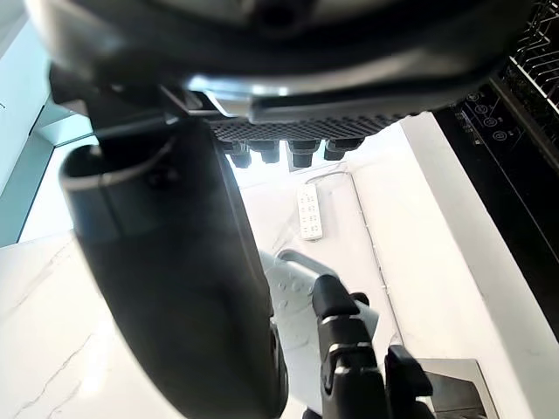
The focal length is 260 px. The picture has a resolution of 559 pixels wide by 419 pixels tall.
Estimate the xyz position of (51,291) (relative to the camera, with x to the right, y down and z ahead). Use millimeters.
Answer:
(-952, 326, 1076)

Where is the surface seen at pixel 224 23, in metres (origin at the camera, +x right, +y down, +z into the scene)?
(-0.010, -0.034, 0.047)

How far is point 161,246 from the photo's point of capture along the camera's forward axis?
0.06 metres

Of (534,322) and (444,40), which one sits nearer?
(444,40)

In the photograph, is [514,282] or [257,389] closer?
[257,389]

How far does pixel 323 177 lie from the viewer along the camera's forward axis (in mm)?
970

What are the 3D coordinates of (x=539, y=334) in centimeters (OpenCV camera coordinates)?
(19.1, 9.1, 19.1)

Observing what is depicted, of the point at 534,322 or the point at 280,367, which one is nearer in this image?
the point at 280,367

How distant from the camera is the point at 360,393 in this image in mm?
99

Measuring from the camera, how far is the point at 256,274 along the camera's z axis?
7.1 centimetres

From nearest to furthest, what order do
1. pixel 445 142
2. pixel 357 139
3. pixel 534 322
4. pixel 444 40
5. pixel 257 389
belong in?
pixel 444 40 → pixel 257 389 → pixel 357 139 → pixel 534 322 → pixel 445 142

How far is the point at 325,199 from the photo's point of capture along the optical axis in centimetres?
92.4

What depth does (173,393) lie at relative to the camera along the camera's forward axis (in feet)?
0.21

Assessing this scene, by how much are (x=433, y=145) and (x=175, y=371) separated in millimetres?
315

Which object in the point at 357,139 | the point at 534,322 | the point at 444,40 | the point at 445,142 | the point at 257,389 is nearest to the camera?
the point at 444,40

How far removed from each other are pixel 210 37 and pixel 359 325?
0.12 m

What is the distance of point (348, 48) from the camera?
5.1 centimetres

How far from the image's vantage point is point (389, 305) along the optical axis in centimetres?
71.2

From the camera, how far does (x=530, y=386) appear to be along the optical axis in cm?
19.0

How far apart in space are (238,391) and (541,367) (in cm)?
23.7

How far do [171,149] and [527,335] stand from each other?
0.27m

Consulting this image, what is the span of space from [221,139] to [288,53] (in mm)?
50

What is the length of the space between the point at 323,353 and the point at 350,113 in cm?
10.3
